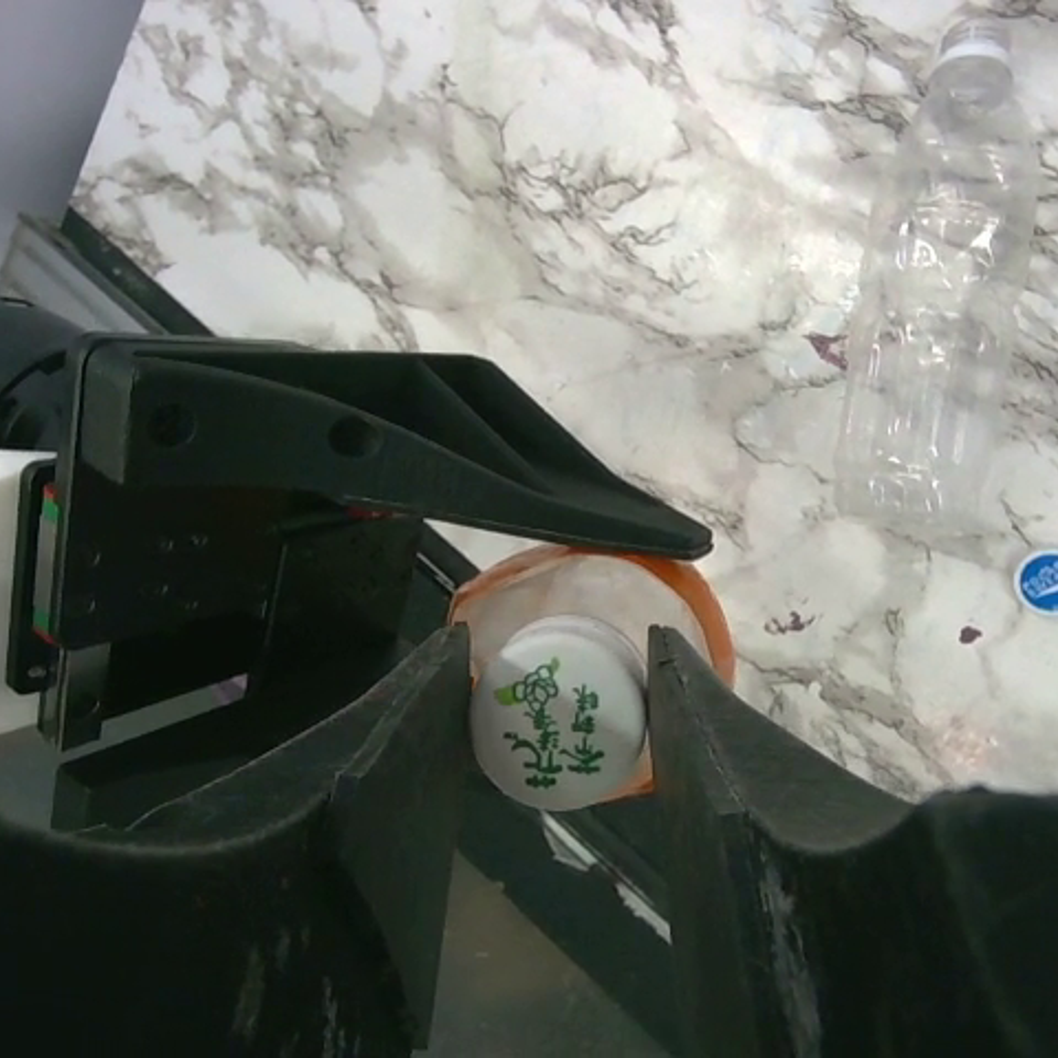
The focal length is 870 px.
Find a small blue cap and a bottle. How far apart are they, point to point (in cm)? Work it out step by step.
Small blue cap: at (1054, 578), depth ≈ 36.5 cm
Bottle: at (951, 219), depth ≈ 38.4 cm
Offset across the image ≈ 16.4 cm
Depth offset = 38.4 − 36.5 = 1.9 cm
Straight-line distance = √(offset across the image² + depth offset²) = √(16.4² + 1.9²) = 16.5 cm
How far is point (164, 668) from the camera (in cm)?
19.7
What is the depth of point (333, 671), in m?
0.226
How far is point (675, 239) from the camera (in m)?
0.438
